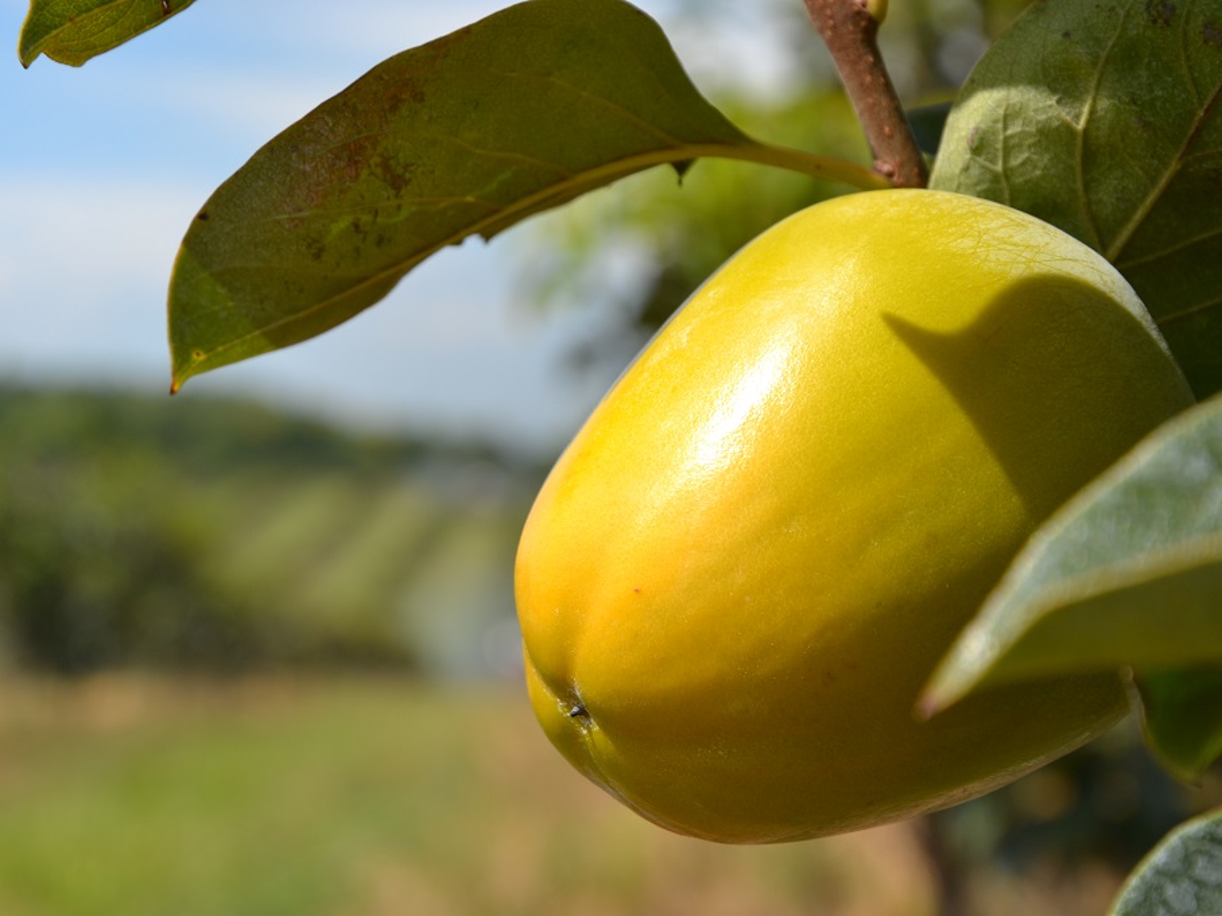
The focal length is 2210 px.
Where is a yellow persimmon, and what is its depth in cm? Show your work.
Pixel: (831, 516)
Edge pixels: (616, 796), (1052, 232)
Size in pixels = √((1052 - 616)² + (796 - 232)²) = 713 px
Physical size ≈ 7.3 cm
Distance from the camera = focal length · physical size / size in pixels = 2210 · 7.3 / 713 = 22.6 cm
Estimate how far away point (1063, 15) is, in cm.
24.3
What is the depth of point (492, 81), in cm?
24.9
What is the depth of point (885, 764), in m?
0.225
